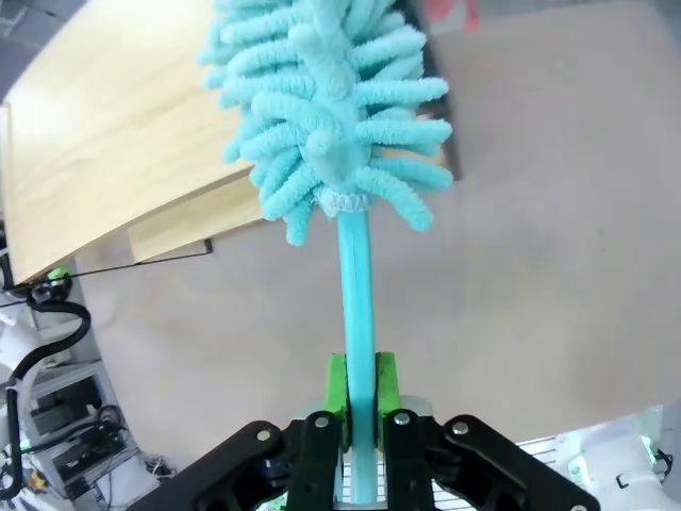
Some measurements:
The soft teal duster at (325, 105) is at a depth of 12 cm.
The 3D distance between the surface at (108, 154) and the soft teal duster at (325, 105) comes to 18 cm.
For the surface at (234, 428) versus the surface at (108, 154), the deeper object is the surface at (234, 428).
